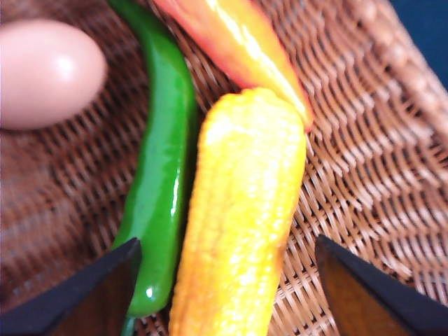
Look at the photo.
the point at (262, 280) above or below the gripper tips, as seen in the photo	below
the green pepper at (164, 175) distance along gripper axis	0.024m
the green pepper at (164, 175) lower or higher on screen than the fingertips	higher
